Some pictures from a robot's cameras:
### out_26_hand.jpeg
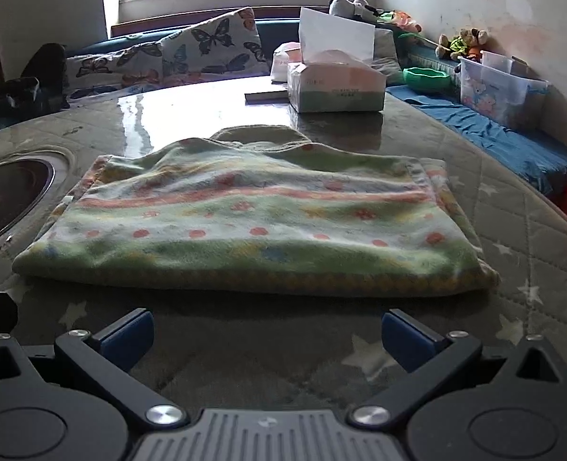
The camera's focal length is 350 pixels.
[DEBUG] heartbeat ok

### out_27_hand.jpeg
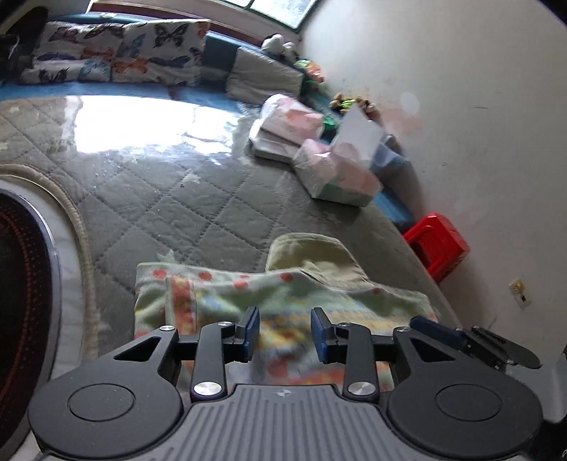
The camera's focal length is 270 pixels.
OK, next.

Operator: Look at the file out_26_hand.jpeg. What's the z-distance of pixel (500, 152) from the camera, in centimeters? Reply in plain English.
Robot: The distance between the lens and pixel (500, 152) is 107.6 centimeters.
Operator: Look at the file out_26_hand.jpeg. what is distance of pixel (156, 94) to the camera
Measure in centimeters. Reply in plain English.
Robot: In camera coordinates, pixel (156, 94) has a depth of 57.6 centimeters.
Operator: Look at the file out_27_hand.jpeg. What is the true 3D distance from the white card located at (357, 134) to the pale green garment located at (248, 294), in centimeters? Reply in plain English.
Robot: The white card located at (357, 134) and the pale green garment located at (248, 294) are 31.4 centimeters apart.
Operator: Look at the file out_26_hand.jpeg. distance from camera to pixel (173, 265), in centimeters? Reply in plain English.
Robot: The depth at pixel (173, 265) is 18.2 centimeters.
